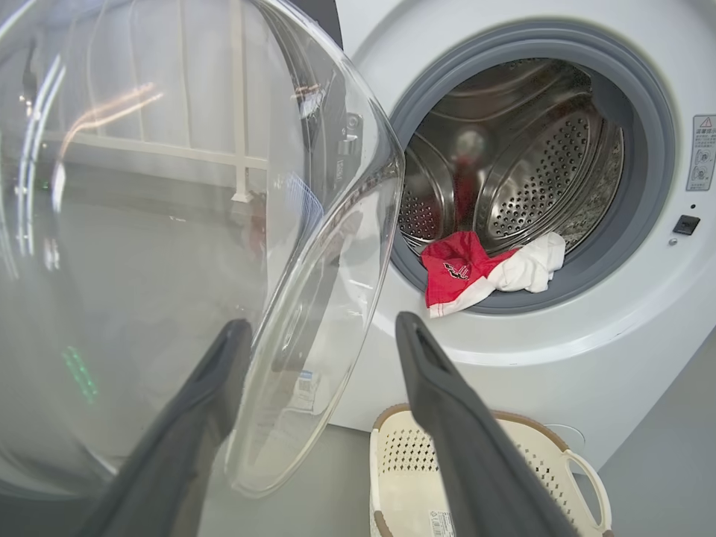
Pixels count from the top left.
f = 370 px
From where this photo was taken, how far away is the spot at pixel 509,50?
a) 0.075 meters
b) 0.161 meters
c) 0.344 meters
c
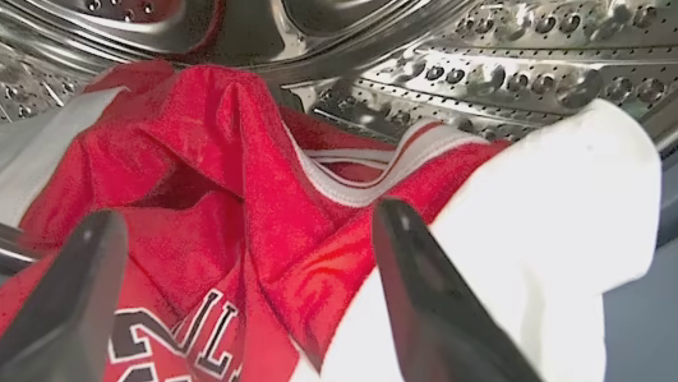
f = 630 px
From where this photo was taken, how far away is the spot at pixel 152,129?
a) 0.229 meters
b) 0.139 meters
a
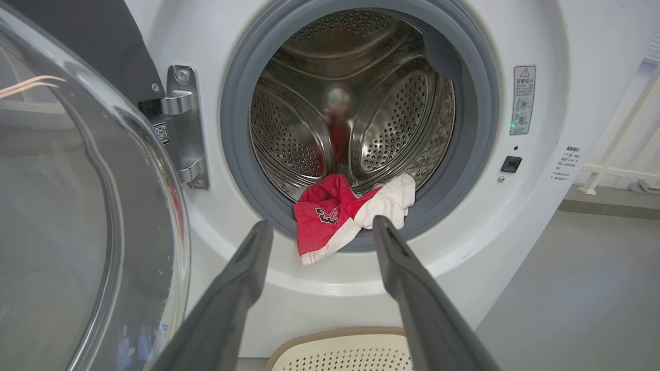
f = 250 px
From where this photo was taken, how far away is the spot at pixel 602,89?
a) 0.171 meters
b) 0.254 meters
b
